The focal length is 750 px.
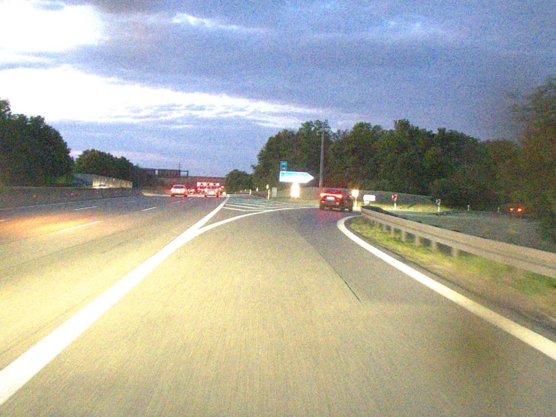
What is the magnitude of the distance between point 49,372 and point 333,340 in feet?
8.86

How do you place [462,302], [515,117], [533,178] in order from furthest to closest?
[533,178]
[515,117]
[462,302]

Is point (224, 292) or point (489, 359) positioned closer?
point (489, 359)

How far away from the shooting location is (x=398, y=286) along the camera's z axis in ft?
38.3

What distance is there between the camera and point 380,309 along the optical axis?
934 centimetres

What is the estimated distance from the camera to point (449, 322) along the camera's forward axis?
27.8 ft

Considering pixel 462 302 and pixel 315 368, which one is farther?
pixel 462 302

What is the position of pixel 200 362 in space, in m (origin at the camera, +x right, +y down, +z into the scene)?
(-0.66, 1.25, 6.45)

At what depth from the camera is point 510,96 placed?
2290cm

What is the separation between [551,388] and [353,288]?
558 cm

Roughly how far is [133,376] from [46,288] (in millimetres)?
5171

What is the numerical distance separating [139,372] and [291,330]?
218 cm

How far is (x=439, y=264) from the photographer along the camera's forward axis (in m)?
15.2

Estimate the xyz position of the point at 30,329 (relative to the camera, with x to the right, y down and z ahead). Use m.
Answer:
(-2.52, 1.17, 7.70)

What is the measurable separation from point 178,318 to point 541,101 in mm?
17109

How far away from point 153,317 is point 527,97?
51.1ft

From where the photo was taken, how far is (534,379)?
6004 mm

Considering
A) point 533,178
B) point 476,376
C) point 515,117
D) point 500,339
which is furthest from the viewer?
point 533,178

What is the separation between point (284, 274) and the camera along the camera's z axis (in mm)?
12658

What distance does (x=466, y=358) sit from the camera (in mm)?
6647

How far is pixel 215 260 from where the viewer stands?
14.6m

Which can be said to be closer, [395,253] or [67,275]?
[67,275]

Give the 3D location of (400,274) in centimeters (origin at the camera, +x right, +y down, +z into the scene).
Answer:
(213, 110, 1319)
